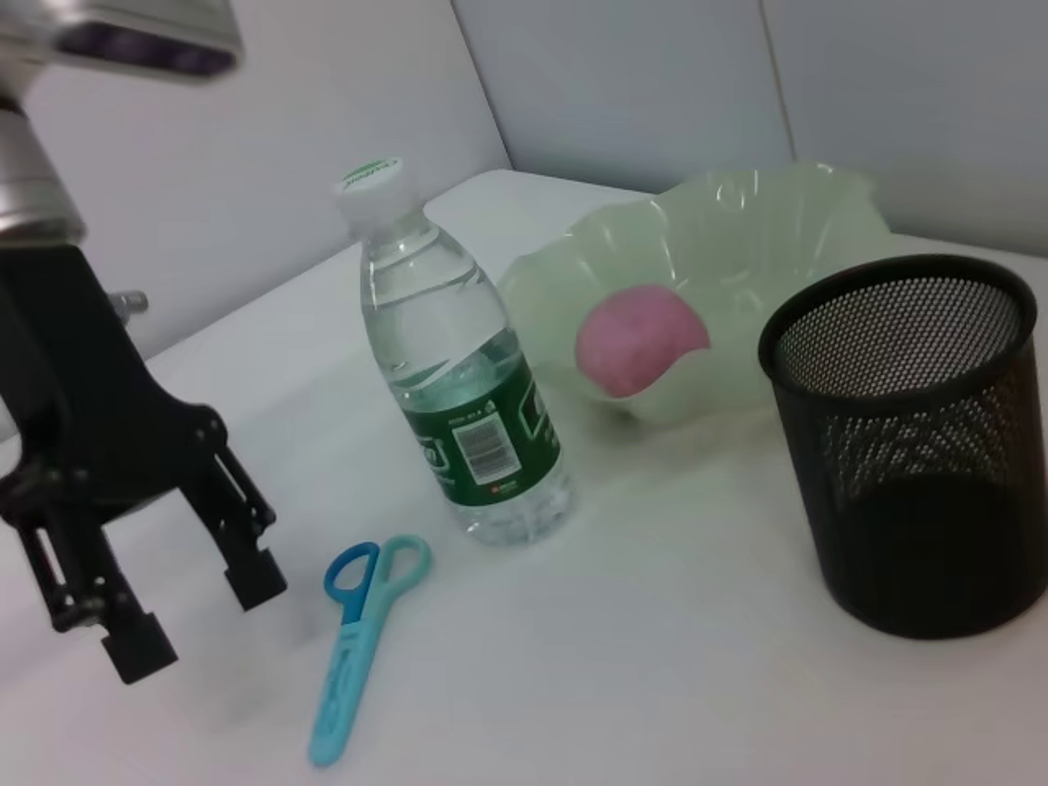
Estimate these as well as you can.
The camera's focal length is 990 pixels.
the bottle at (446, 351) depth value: 16 inches.
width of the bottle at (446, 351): 2 inches.
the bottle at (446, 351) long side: 7 inches.
